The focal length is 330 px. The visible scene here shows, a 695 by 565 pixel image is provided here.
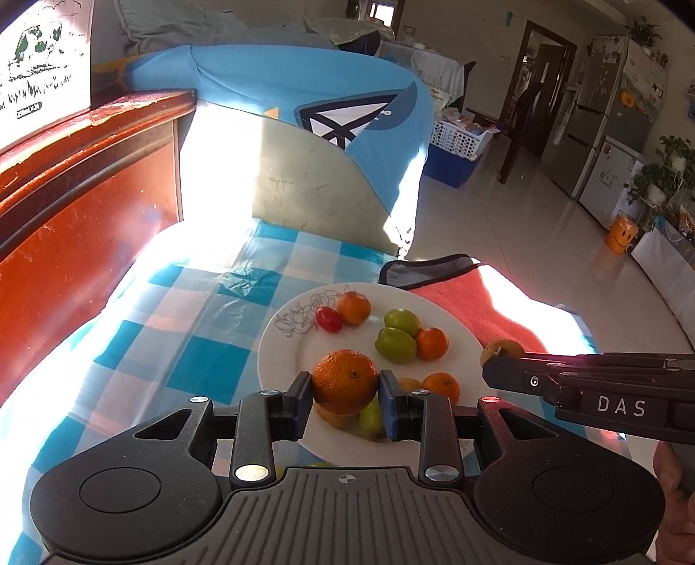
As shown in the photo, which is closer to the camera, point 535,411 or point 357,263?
point 535,411

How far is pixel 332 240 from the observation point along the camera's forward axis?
0.408 m

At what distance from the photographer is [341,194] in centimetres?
38.0

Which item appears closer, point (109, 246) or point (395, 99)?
point (109, 246)

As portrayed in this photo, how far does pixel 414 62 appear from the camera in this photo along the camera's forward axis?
5.876 feet

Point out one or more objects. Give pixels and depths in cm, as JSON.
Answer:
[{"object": "red-brown wooden board", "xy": [77, 226], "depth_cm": 21.0}, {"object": "blue-and-white checked cloth", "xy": [183, 347], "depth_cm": 24.9}, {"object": "red cherry tomato", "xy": [329, 319], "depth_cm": 28.4}, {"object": "blue cushion", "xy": [303, 99], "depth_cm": 30.7}, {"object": "white plate", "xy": [282, 370], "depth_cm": 24.3}]

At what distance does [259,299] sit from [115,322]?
0.490 ft

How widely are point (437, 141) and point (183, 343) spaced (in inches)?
66.22

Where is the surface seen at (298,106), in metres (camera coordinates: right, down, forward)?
(-0.055, -0.216, 0.312)

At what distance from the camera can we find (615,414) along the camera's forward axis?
81 millimetres

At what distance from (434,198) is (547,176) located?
226.0 centimetres

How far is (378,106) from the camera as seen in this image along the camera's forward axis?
0.305 m

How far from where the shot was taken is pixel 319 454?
0.191m

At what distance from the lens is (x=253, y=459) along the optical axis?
0.065 metres

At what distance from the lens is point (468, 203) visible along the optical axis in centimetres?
154.6

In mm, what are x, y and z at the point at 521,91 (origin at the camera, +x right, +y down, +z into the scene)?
(2404, -2907, 3321)

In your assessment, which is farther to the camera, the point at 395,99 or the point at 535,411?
the point at 395,99

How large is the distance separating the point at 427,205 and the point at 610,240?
1542 mm
